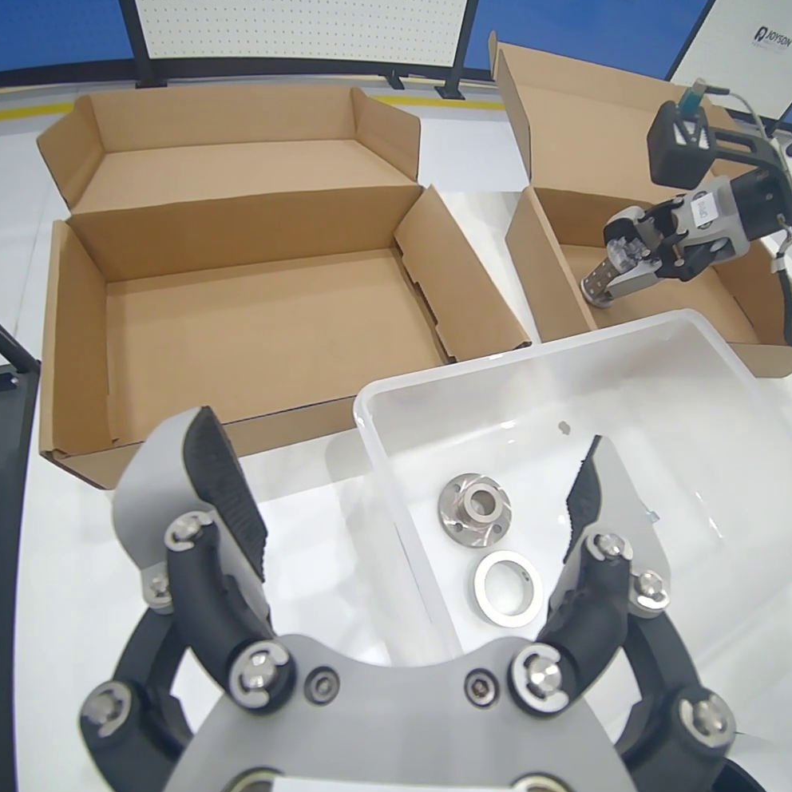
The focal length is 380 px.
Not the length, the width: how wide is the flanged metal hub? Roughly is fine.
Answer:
About 5 centimetres
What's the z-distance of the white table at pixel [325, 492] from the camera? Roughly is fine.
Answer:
About 30 centimetres
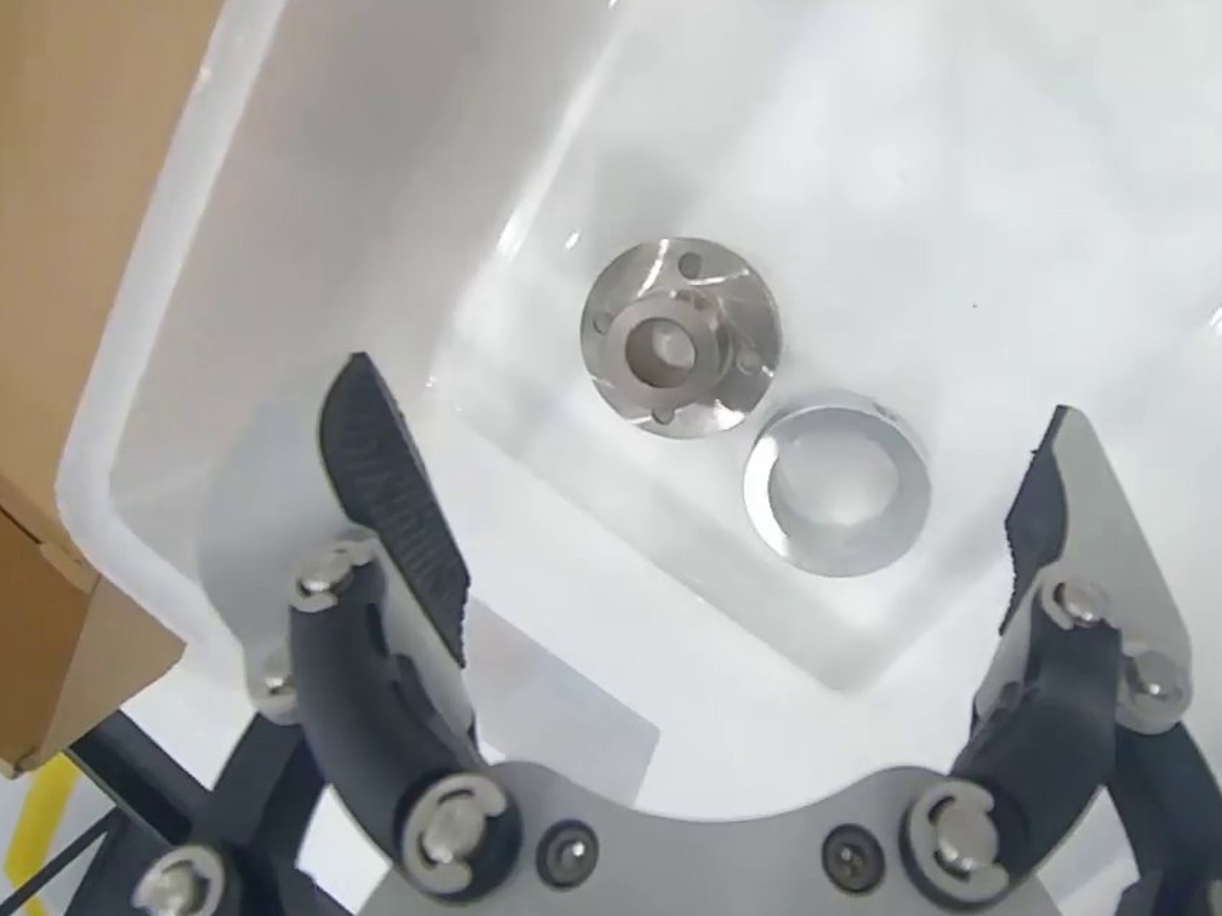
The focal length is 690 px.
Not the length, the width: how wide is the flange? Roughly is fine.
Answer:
About 5 centimetres
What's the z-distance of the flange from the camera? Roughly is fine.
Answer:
About 18 centimetres
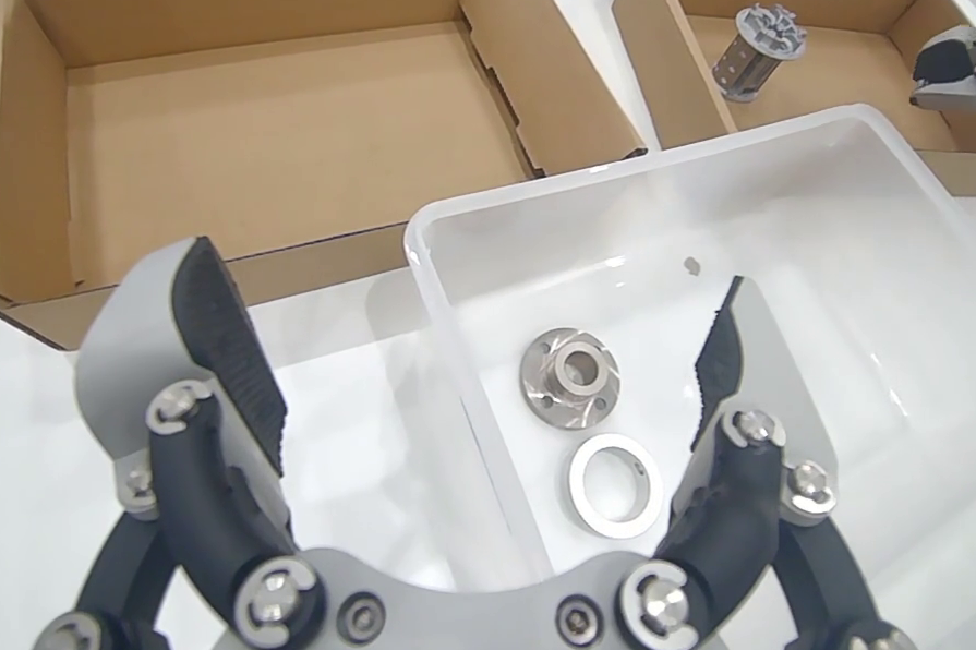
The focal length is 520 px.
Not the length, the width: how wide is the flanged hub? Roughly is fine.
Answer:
About 6 centimetres
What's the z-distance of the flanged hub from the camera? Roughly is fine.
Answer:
About 28 centimetres
